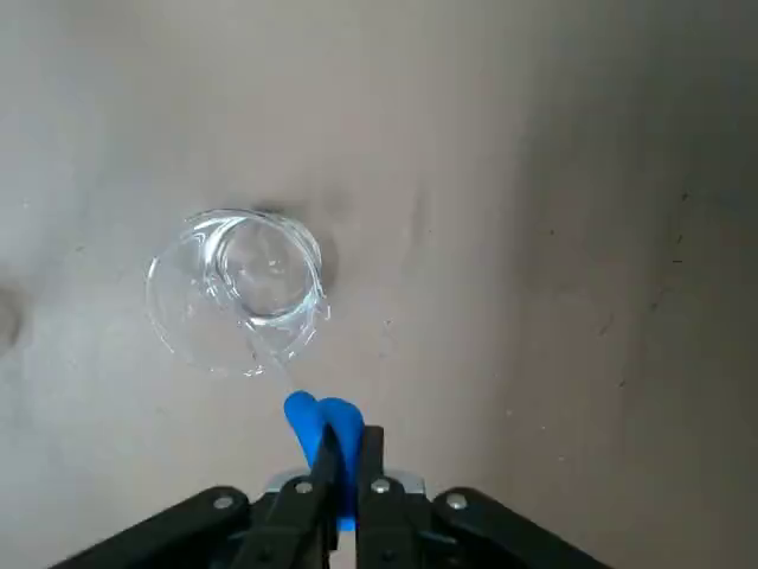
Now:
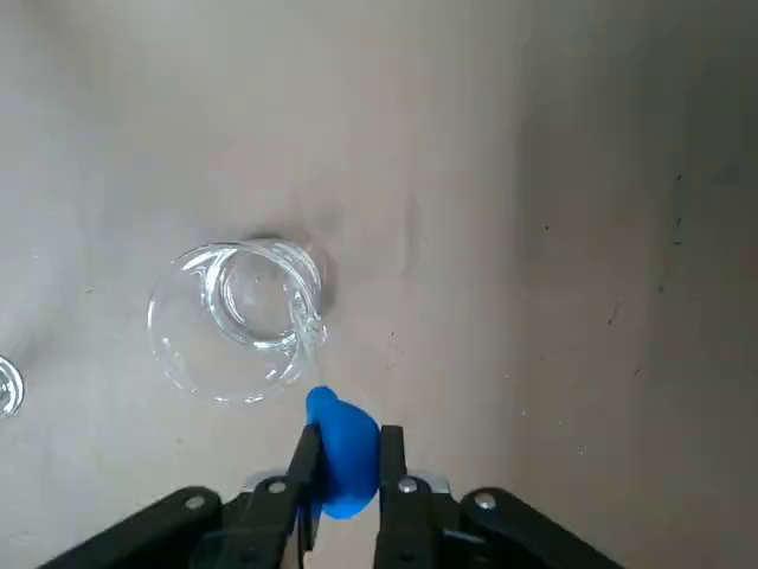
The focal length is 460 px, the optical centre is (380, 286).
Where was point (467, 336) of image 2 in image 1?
[461, 332]
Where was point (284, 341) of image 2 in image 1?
[282, 319]
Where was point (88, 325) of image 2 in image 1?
[80, 282]
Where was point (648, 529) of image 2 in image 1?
[616, 539]
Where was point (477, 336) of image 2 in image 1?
[471, 333]
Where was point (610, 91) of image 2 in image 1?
[626, 105]
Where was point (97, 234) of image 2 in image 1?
[99, 190]
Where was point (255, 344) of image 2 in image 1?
[251, 319]
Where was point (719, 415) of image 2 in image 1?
[696, 434]
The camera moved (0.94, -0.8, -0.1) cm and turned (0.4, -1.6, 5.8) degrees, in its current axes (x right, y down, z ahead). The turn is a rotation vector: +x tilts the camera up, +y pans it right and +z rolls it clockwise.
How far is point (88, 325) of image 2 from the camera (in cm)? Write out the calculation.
In image 1: (80, 282)
Lens distortion: small
With the camera's turn undone = (80, 282) rotated by (-0.4, 1.6, -5.8) degrees = (99, 314)
Parallax in x = 99 - 88 = 11 px
Pixels from centre = 99 - 380 = -281 px
Depth = (focal length * move right - pixels from centre * move ahead) / parallax = (460 * 0.94 - (-281) * (-0.1)) / 11 = (432.4 - 28.1) / 11 = 404.3 / 11 = 36.8 cm
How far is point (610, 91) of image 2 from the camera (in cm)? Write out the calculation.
In image 1: (626, 105)
Lens distortion: small
With the camera's turn undone = (626, 105) rotated by (-0.4, 1.6, -5.8) degrees = (622, 81)
Parallax in x = 622 - 610 = 12 px
Pixels from centre = 622 - 380 = 242 px
Depth = (focal length * move right - pixels from centre * move ahead) / parallax = (460 * 0.94 - 242 * (-0.1)) / 12 = (432.4 - (-24.2)) / 12 = 456.6 / 12 = 38.1 cm
